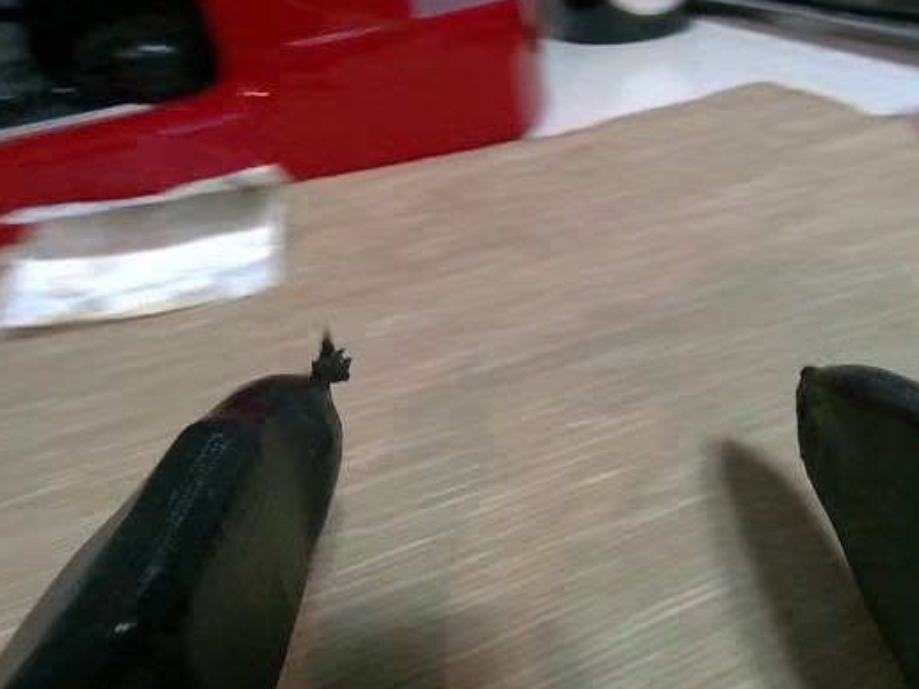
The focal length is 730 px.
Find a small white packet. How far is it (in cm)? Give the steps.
Location: (143, 255)
Edge pixels: (3, 278), (285, 226)
Size in the image = √((285 - 3)² + (278 - 226)²) = 287 px
Physical size ≈ 7.9 cm
Depth = focal length · physical size / size in the image = 730 · 7.9 / 287 = 20.1 cm
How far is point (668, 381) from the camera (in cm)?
13.8
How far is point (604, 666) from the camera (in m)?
0.091
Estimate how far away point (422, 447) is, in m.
0.129
